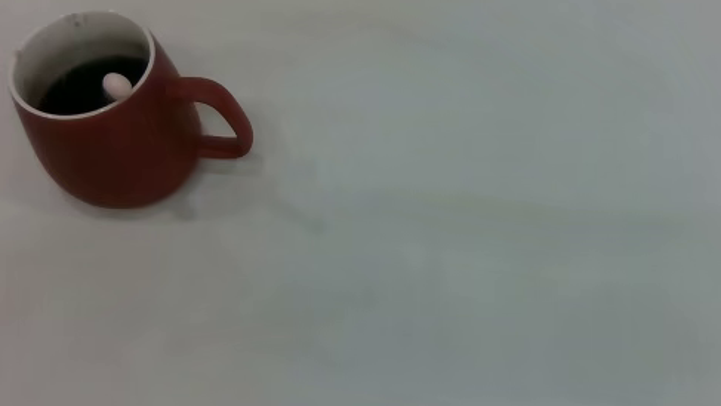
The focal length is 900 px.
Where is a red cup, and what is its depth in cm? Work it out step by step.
Pixel: (110, 144)
Opposite edges: (34, 151), (177, 73)
Size in pixels = √((177 − 34)² + (151 − 73)²) = 163 px
Physical size ≈ 9.1 cm
Distance = focal length × physical size ÷ size in pixels = 900 × 9.1 ÷ 163 = 50.2 cm
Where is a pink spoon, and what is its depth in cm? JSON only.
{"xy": [114, 85], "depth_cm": 52.5}
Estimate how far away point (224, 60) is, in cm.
61.6
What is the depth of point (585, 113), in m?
0.60
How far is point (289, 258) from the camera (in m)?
0.55
